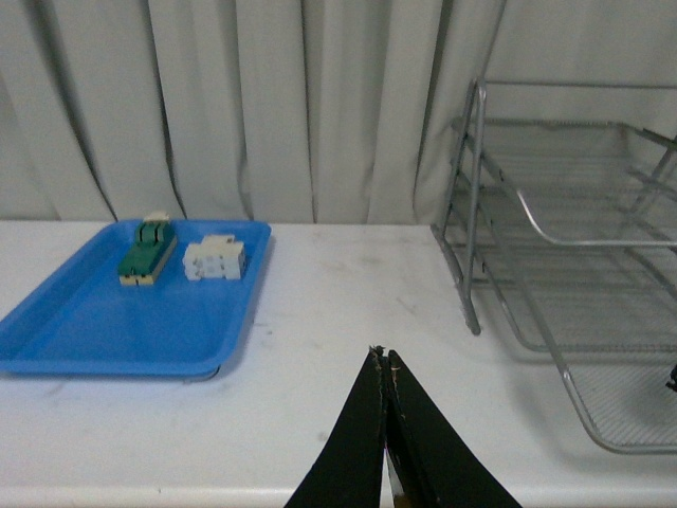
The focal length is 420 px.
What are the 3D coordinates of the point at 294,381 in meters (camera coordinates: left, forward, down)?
(0.046, 0.444, 0.127)

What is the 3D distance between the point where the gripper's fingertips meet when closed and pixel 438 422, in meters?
0.029

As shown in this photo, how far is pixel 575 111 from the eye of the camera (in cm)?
62.8

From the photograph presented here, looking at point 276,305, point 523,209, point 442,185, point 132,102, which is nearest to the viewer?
point 523,209

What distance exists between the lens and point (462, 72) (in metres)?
0.597

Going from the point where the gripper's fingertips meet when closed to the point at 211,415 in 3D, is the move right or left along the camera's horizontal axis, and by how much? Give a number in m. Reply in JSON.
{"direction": "left", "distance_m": 0.131}

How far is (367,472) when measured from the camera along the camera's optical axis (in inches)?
2.49

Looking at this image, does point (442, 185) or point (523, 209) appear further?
point (442, 185)

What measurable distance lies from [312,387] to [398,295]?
19.9 centimetres

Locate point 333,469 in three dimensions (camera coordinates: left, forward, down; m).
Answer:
(0.001, 0.064, 0.032)

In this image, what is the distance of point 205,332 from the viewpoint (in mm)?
509

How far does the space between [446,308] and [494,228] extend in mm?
131

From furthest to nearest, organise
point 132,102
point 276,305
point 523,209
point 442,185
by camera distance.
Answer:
point 442,185, point 132,102, point 276,305, point 523,209

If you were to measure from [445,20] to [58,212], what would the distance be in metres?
0.705

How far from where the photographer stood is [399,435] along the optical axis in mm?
76

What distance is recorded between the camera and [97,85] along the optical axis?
611 mm

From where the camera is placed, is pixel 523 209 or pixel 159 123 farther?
pixel 159 123

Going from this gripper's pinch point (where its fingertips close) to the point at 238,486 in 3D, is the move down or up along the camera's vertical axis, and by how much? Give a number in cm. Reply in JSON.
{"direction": "down", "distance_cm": 16.4}

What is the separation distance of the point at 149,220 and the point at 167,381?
0.995 feet

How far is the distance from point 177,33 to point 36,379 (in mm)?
465

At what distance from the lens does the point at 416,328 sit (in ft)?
1.713

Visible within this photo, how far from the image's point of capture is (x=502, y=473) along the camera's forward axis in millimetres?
358

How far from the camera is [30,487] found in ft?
1.116

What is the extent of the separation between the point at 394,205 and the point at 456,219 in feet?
0.360

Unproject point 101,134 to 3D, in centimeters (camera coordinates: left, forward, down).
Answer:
(37.0, 65.4, -19.6)

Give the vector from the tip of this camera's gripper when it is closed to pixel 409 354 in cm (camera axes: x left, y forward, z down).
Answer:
(-7.3, 38.2, 8.6)

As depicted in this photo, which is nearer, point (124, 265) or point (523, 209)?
point (523, 209)
